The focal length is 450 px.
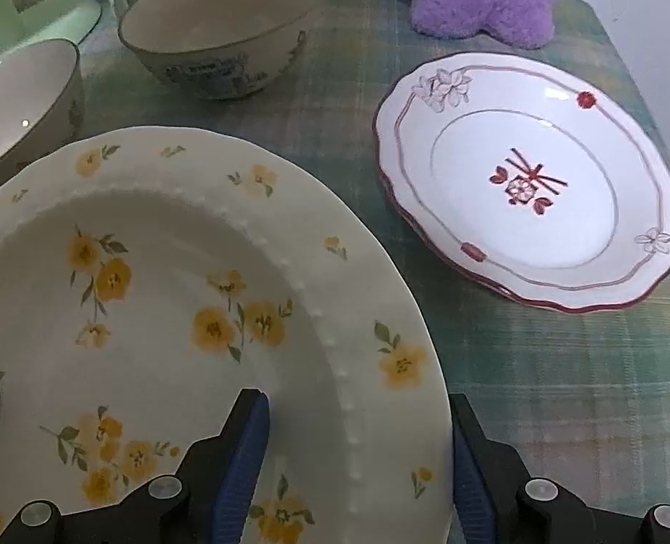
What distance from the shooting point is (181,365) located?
5.28 inches

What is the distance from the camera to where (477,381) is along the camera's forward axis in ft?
0.614

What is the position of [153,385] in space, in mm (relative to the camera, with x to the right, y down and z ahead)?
(-59, 36, 133)

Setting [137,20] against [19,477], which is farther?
[137,20]

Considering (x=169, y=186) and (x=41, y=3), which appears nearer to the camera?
(x=169, y=186)

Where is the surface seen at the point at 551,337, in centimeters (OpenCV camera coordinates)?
(10.4, 3.1, 19.5)

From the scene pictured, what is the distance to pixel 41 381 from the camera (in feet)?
0.437

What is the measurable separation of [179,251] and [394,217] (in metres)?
0.124

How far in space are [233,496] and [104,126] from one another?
0.283 metres

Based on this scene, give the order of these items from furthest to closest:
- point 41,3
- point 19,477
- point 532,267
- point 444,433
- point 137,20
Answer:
1. point 41,3
2. point 137,20
3. point 532,267
4. point 19,477
5. point 444,433

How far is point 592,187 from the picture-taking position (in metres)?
0.230

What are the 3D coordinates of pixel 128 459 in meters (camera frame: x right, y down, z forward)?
(-0.068, 0.060, 0.124)

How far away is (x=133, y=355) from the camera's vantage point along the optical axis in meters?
0.137

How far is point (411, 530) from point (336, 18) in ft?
1.166

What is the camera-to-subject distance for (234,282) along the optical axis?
0.131 meters

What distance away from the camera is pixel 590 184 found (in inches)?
9.10

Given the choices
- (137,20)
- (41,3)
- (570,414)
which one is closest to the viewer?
(570,414)

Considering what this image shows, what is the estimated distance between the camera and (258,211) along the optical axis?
124 mm

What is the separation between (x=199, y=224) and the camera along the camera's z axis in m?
0.129

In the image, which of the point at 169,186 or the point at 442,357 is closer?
the point at 169,186

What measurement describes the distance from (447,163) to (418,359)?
0.520 ft

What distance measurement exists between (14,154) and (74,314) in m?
0.108
